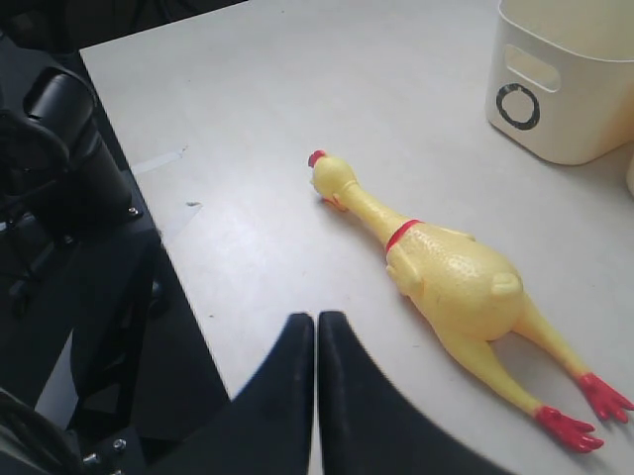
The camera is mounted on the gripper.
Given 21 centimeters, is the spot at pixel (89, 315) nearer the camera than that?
No.
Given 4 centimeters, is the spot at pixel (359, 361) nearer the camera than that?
No.
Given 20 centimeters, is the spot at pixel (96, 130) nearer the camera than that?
No.
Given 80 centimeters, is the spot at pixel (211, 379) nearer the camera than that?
Yes.
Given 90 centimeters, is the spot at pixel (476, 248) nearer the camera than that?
Yes.
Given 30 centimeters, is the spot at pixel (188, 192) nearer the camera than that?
No.
